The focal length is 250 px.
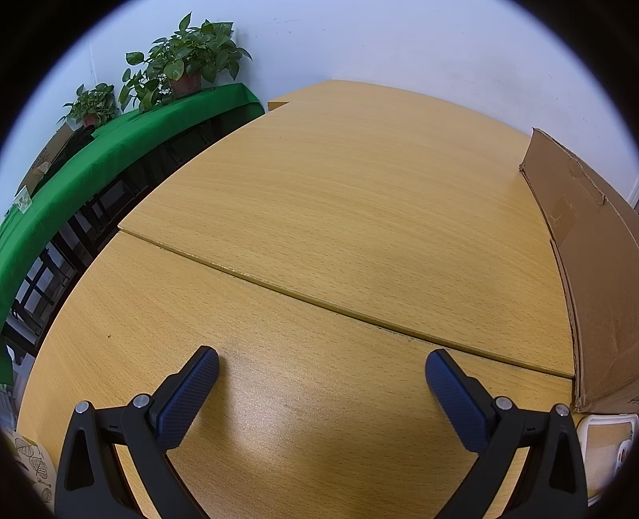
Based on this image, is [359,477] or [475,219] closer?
[359,477]

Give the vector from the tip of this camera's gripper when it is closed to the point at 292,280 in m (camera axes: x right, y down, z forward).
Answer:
(-0.016, -0.032, 0.006)

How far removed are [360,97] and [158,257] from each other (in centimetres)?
49.8

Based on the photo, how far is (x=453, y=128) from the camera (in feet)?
1.074

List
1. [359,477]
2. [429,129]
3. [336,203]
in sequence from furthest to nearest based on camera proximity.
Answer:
[429,129] → [336,203] → [359,477]

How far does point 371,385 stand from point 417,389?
23mm

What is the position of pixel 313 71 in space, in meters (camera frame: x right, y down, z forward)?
(-0.024, -0.675, 0.603)

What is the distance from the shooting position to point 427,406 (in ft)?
0.306

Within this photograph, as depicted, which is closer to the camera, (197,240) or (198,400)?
(198,400)

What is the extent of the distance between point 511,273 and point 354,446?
0.153 meters

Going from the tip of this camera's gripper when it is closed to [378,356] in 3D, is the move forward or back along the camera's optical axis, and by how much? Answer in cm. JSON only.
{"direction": "back", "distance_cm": 2.1}

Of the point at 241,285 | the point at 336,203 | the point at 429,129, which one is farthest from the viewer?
the point at 429,129

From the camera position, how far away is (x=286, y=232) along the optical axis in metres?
0.158

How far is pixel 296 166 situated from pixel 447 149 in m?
0.202

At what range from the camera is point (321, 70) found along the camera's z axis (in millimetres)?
595

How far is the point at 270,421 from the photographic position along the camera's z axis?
0.299 feet

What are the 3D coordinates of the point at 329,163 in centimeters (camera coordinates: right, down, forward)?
(0.8, -10.6, 21.5)

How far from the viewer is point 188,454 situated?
77mm

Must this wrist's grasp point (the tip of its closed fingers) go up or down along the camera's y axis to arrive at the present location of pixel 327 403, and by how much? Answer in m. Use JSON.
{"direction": "down", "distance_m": 0.021}

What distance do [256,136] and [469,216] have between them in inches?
10.07

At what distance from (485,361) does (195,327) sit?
0.157 m

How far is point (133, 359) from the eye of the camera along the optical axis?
0.339 feet

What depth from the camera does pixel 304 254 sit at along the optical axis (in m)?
0.147

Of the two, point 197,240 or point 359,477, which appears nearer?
point 359,477

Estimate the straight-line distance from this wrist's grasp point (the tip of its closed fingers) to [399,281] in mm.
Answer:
55

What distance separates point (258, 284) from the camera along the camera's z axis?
13.6 centimetres

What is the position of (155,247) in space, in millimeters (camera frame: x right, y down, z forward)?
(-125, -21, 155)
